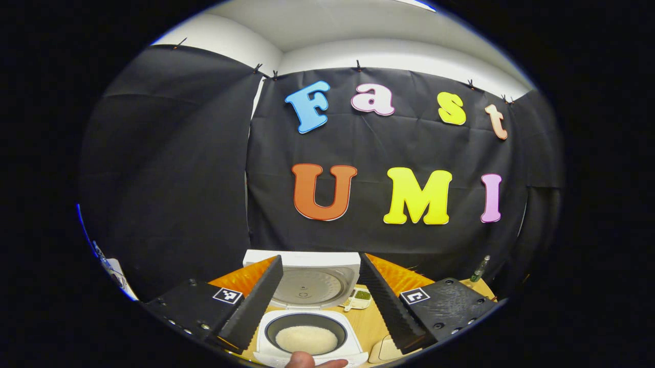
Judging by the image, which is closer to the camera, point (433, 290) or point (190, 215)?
point (433, 290)

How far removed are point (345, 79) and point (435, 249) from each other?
1124 millimetres

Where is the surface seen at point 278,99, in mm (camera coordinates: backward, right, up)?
(-816, -286, 583)

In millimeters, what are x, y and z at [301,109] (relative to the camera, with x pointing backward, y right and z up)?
(-788, -138, 467)

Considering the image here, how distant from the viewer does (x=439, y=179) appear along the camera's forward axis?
61.8 cm

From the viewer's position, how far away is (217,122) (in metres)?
0.607

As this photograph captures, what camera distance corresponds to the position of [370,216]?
0.704 meters

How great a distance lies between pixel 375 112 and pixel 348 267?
759 mm

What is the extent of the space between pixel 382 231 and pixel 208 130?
3.177 feet

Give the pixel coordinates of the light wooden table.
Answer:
(364, 327)

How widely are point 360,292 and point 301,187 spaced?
24.33 inches

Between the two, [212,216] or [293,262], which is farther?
[212,216]

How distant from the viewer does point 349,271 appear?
0.272m

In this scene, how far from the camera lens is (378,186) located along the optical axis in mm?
705

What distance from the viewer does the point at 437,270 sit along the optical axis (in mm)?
593

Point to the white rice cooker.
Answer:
[306,332]

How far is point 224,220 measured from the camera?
0.683m

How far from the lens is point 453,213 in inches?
23.20

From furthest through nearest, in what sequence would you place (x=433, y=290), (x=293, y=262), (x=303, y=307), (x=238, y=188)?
(x=238, y=188)
(x=303, y=307)
(x=293, y=262)
(x=433, y=290)
